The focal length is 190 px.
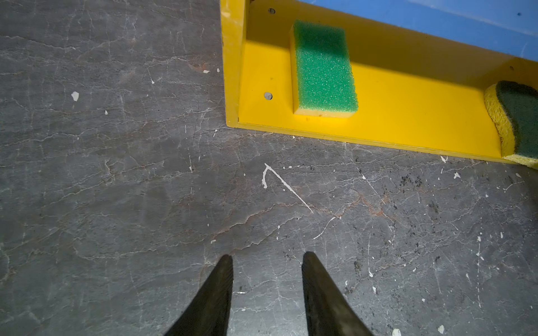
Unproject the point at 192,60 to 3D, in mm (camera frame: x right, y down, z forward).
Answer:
(-91, -111, 226)

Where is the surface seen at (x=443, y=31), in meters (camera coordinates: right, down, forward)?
(0.094, -0.065, 0.101)

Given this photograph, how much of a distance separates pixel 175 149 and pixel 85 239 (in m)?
0.10

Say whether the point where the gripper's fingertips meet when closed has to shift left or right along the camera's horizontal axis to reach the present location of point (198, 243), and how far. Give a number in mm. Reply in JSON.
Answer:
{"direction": "left", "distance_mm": 63}

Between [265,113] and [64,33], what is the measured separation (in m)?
0.24

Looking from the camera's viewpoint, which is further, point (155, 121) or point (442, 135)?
point (442, 135)

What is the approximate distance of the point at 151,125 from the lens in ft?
0.64

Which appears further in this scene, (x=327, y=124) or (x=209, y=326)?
(x=327, y=124)

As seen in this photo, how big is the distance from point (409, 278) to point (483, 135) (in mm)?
222

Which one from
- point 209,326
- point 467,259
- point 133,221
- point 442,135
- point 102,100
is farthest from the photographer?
point 442,135

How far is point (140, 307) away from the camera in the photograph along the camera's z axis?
149mm

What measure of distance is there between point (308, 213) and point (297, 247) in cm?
3.3

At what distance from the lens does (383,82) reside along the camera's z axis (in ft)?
0.83

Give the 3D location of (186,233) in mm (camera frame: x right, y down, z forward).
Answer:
(-74, 62, 171)

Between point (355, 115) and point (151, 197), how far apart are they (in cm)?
23.6

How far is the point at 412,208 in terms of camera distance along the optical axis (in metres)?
0.22

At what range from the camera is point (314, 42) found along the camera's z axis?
0.22 m

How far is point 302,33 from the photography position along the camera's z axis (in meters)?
0.23

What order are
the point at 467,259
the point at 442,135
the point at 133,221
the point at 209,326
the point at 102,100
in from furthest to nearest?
the point at 442,135 → the point at 467,259 → the point at 102,100 → the point at 133,221 → the point at 209,326

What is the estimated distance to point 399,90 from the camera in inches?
10.02

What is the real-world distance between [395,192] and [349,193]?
0.06m

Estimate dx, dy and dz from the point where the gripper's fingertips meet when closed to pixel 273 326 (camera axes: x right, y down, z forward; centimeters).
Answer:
(0.5, 8.3, 6.7)

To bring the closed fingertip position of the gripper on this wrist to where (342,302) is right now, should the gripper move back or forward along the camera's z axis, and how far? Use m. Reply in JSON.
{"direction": "back", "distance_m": 0.030}

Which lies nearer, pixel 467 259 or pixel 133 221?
pixel 133 221

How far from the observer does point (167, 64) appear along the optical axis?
0.22m

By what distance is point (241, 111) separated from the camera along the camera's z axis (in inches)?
8.02

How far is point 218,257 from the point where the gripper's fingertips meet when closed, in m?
0.09
